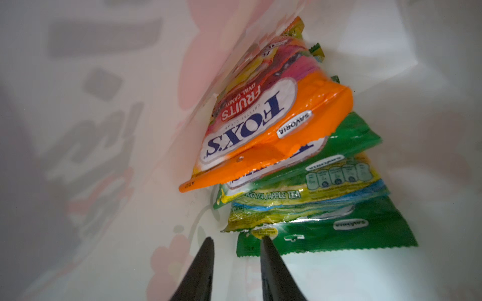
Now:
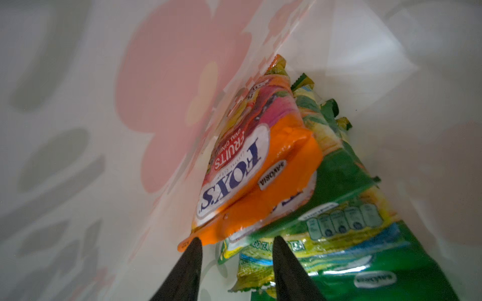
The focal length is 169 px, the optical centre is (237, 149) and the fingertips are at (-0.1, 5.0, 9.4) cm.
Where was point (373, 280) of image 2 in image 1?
[349, 225]
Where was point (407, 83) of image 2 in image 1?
[405, 73]
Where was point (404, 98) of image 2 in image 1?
[399, 87]
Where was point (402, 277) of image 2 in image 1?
[373, 222]
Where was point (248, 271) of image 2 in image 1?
[240, 216]
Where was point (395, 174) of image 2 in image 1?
[379, 147]
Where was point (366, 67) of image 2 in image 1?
[374, 52]
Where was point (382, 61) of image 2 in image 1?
[389, 49]
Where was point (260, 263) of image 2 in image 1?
[254, 209]
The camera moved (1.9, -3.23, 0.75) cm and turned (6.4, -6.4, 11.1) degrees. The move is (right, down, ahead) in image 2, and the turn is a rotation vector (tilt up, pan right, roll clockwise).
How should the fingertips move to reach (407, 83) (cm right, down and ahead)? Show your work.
In image 1: (405, 73)
Lens distortion: small
Without the rotation = (405, 73) rotated by (-6.4, 6.4, -11.1) degrees = (418, 53)
Parallax in y = 53 - 83 = -30 px
Pixels from centre = 53 - 149 = -96 px
Depth = (focal length * move down - pixels from centre * move ahead) / parallax = (169 * (-3.23) - (-96) * 0.75) / (-30) = (-545.87 - (-72)) / (-30) = -473.87 / (-30) = 15.8 cm
Right of the camera ~ 16.0 cm
Down from the camera ~ -5.9 cm
Offset = (right, down, depth) - fingertips = (16.0, -5.9, 15.8) - (-0.1, 5.0, 9.4) = (16.1, -10.9, 6.4) cm
If I closed now, would that point be between the fingertips? no
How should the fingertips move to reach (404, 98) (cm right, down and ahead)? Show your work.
In image 1: (399, 87)
Lens distortion: small
Without the rotation = (399, 87) rotated by (-6.4, 6.4, -11.1) degrees = (415, 68)
Parallax in y = 68 - 98 = -30 px
Pixels from centre = 68 - 149 = -81 px
Depth = (focal length * move down - pixels from centre * move ahead) / parallax = (169 * (-3.23) - (-81) * 0.75) / (-30) = (-545.87 - (-60.75)) / (-30) = -485.12 / (-30) = 16.2 cm
Right of the camera ~ 16.1 cm
Down from the camera ~ -4.6 cm
Offset = (right, down, depth) - fingertips = (16.1, -4.6, 16.2) - (-0.1, 5.0, 9.4) = (16.2, -9.6, 6.8) cm
If I closed now, would that point be between the fingertips? no
